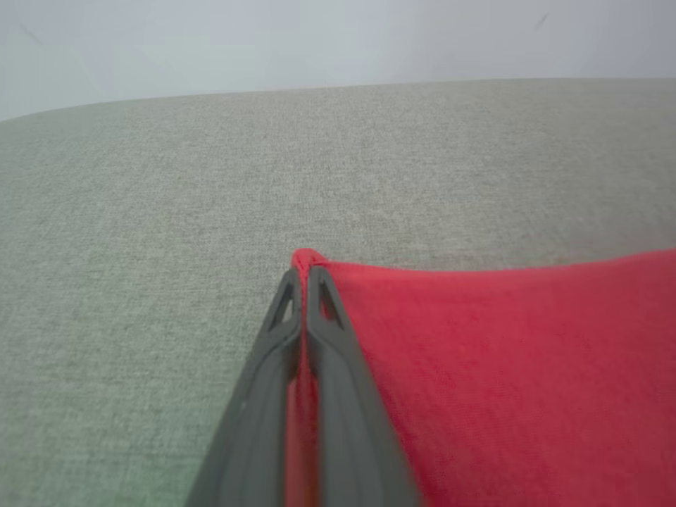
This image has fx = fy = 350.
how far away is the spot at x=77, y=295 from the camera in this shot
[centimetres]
12.0
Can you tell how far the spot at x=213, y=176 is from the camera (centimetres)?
17.0
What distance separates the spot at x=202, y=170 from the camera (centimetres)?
17.4
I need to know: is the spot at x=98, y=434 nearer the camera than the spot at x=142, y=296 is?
Yep.
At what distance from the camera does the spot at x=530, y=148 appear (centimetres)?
19.0
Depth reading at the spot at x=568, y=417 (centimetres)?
9.3
